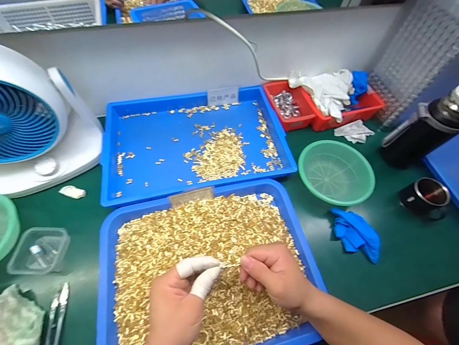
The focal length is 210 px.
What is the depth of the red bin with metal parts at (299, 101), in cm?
60.1
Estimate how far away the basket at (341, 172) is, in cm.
50.6
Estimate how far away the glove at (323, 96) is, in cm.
60.0
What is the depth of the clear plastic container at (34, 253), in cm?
41.4
